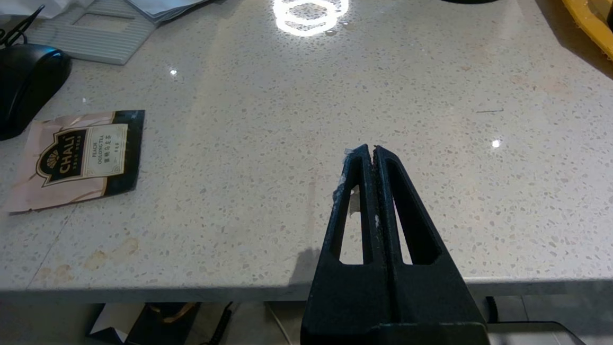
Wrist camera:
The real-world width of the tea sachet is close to 94 mm.
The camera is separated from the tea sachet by 285 mm.
